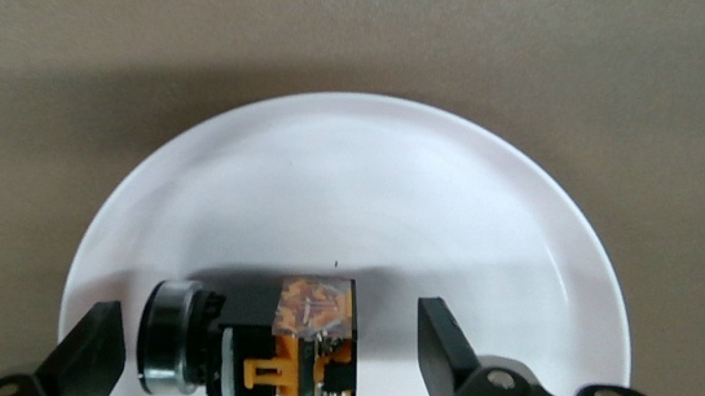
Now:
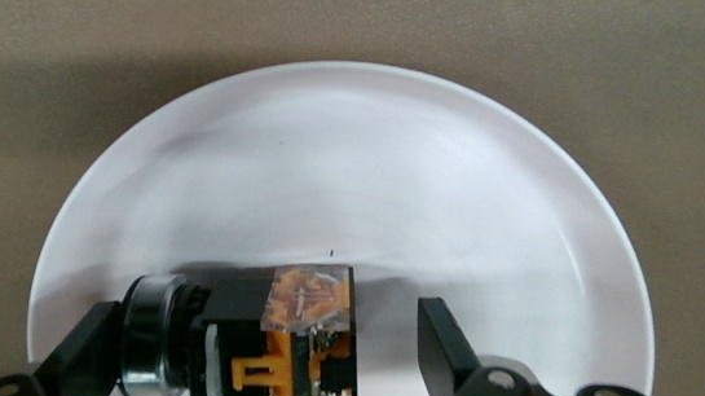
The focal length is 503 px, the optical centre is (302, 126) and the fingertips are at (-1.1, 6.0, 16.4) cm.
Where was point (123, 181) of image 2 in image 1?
[147, 197]
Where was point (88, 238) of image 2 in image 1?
[116, 247]
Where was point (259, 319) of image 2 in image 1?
[270, 325]
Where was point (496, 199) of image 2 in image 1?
[485, 214]
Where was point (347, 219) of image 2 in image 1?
[349, 231]
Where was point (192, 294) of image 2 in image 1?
[208, 299]
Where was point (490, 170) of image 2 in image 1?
[480, 186]
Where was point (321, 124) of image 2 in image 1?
[326, 147]
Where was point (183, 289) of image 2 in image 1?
[200, 294]
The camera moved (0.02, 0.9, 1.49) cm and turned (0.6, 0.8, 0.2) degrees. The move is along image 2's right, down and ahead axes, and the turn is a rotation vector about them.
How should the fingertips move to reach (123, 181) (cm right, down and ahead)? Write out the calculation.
Same point in image 1: (147, 197)
Lens distortion: small
Without the rotation = (147, 197) rotated by (-0.6, -0.8, -0.2) degrees = (139, 203)
Shift in y = 203 - 181 = 22 px
Pixels from centre = 203 - 126 = 77 px
Depth = (focal length × move down - pixels from centre × move ahead) / shift = (503 × 0.9 - 77 × 1.49) / 22 = (452.7 - 114.73) / 22 = 337.97 / 22 = 15.4 cm
Right of the camera = (x - centre x) × depth / focal length = (123 - 302) × 15.4 / 503 = -5.5 cm
Down from the camera = (y - centre y) × depth / focal length = (181 - 126) × 15.4 / 503 = 1.7 cm
From the fingertips = (right, down, depth) - fingertips = (-5.5, 1.7, 15.4) - (-1.1, 6.0, 16.4) = (-4.4, -4.3, -1.0) cm
Between the fingers? no
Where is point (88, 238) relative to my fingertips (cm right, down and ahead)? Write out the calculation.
Same point in image 1: (116, 247)
Lens distortion: small
Without the rotation = (116, 247) rotated by (-0.6, -0.8, -0.2) degrees = (108, 254)
Shift in x = 108 - 88 = 20 px
Pixels from centre = 108 - 302 = -194 px
Depth = (focal length × move right - pixels from centre × move ahead) / shift = (503 × 0.02 - (-194) × 1.49) / 20 = (10.06 - (-289.06)) / 20 = 299.12 / 20 = 15.0 cm
Right of the camera = (x - centre x) × depth / focal length = (88 - 302) × 15.0 / 503 = -6.4 cm
Down from the camera = (y - centre y) × depth / focal length = (238 - 126) × 15.0 / 503 = 3.3 cm
From the fingertips = (right, down, depth) - fingertips = (-6.4, 3.3, 15.0) - (-1.1, 6.0, 16.4) = (-5.3, -2.7, -1.4) cm
Between the fingers? no
